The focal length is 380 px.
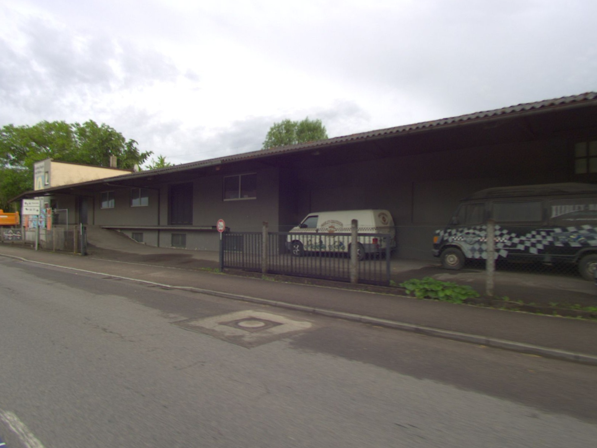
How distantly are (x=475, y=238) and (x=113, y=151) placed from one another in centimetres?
4401

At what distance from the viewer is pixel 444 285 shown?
8269 mm

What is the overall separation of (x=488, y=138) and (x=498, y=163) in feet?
3.05

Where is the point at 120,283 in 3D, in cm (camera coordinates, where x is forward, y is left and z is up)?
(1165, 562, -183)

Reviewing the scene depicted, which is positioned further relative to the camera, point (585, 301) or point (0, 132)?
point (0, 132)

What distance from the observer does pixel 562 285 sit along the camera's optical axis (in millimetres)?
9266

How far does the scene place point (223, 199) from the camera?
66.4 feet

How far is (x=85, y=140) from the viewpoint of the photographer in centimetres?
4664

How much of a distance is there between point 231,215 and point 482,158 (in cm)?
1167

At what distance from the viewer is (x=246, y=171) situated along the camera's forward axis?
1911 centimetres

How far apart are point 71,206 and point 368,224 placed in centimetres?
2992

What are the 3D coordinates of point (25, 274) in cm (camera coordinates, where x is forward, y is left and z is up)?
(1389, 1050, -187)

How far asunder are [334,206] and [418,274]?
7.06 m

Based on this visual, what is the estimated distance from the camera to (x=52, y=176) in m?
37.0

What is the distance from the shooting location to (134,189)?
74.3 feet

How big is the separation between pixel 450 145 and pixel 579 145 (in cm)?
372

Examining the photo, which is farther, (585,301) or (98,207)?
(98,207)

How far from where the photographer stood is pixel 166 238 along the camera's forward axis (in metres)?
23.5

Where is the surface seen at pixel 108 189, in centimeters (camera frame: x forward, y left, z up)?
(2485, 1280, 222)

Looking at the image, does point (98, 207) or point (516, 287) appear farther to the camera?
point (98, 207)

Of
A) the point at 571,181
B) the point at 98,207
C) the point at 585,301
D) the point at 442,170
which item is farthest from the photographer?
the point at 98,207

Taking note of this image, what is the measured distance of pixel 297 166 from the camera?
18808mm

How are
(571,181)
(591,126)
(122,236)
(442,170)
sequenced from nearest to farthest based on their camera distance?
(571,181), (591,126), (442,170), (122,236)
